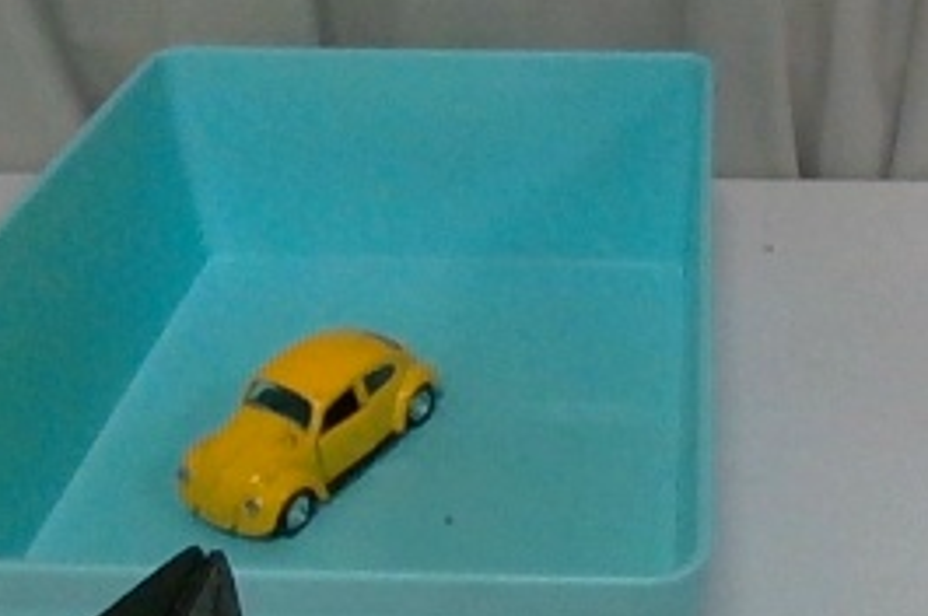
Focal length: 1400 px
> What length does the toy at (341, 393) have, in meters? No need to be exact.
0.09 m
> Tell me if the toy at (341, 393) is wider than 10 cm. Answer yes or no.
No
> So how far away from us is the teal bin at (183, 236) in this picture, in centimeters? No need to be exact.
60 cm
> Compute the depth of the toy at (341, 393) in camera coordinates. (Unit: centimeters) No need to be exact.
46 cm
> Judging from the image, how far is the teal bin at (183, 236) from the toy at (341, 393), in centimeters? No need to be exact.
17 cm
